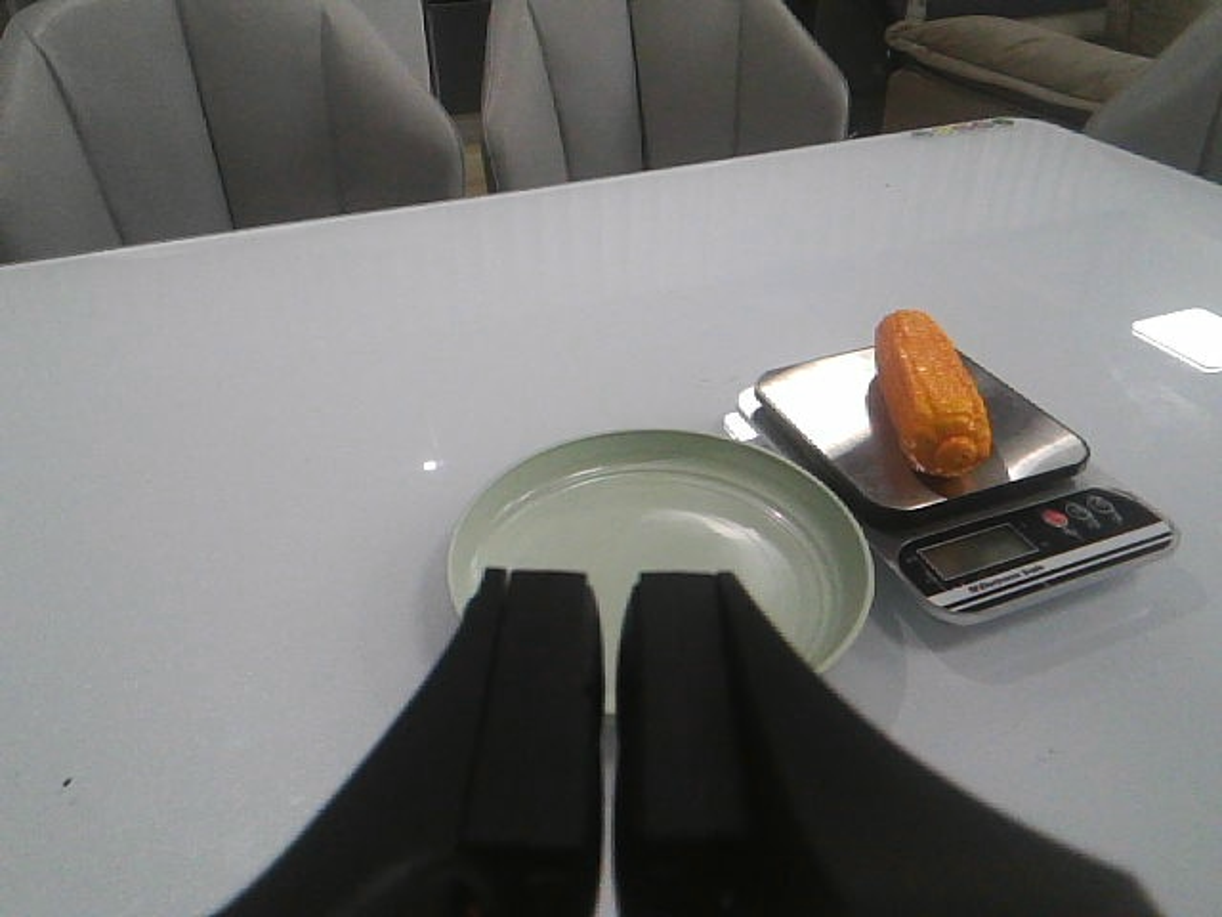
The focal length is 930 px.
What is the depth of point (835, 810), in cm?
7.0
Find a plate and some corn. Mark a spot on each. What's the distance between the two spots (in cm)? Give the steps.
Plate: pixel (608, 507), depth ≈ 49.9 cm
Corn: pixel (936, 405), depth ≈ 45.3 cm
Gap across the image ≈ 16.7 cm
Depth gap = 49.9 - 45.3 = 4.6 cm
Straight-line distance = √(gap across the image² + depth gap²) = √(16.7² + 4.6²) = 17.3 cm
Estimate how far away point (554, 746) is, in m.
0.081
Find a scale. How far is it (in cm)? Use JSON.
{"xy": [1033, 526], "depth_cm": 46.2}
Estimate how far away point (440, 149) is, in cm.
105.8
